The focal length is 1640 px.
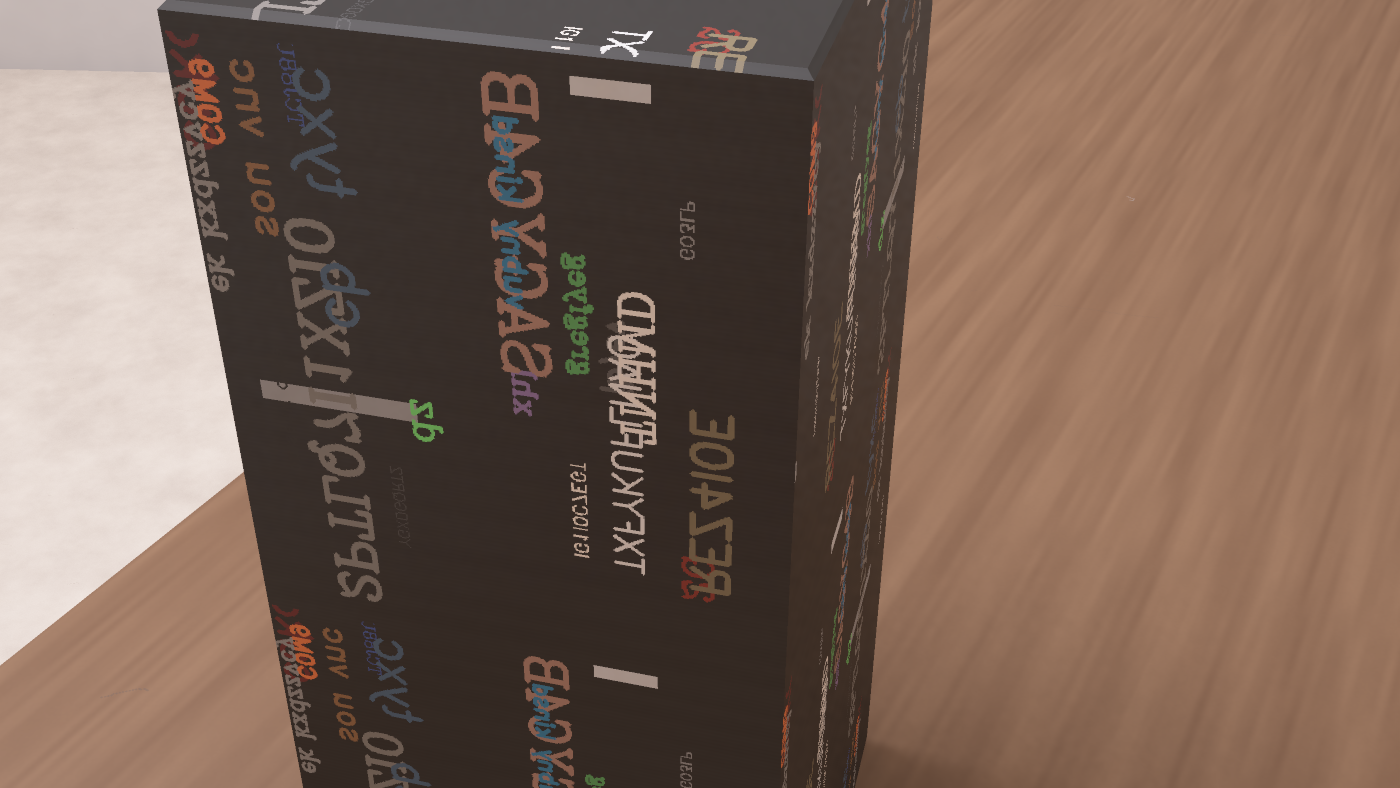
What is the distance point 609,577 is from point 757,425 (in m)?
0.03

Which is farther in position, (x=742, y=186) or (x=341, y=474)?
(x=341, y=474)

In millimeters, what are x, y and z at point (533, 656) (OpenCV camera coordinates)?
(-20, 31, 197)

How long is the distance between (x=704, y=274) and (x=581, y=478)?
0.03 metres

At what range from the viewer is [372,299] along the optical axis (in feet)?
0.57

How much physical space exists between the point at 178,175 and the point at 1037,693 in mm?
1896

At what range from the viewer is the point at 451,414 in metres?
0.18

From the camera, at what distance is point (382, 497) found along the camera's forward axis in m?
0.19

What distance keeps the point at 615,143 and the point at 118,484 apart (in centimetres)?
147.9

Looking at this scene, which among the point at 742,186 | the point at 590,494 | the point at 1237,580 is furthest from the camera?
the point at 1237,580

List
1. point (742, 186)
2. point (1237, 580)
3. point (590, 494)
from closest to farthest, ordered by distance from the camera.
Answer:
point (742, 186), point (590, 494), point (1237, 580)

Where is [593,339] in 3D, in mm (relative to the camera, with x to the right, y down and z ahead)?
(-11, -6, 169)

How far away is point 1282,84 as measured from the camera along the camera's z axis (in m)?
0.59

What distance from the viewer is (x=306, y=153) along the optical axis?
0.17 meters

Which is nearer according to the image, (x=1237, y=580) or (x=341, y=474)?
(x=341, y=474)

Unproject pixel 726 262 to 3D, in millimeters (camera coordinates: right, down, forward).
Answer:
(3, -13, 160)

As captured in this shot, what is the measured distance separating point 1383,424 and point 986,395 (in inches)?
3.89

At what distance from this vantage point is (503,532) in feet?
0.61

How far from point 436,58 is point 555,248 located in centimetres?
2.2

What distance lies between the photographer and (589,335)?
0.17m

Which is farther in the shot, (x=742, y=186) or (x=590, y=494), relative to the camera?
(x=590, y=494)

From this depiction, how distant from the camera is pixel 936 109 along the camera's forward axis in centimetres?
56.7

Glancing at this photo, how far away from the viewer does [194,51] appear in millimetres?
162
